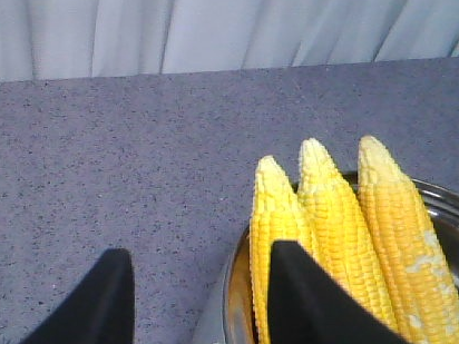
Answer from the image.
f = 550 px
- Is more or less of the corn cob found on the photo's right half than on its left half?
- more
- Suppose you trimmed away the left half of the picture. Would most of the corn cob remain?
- yes
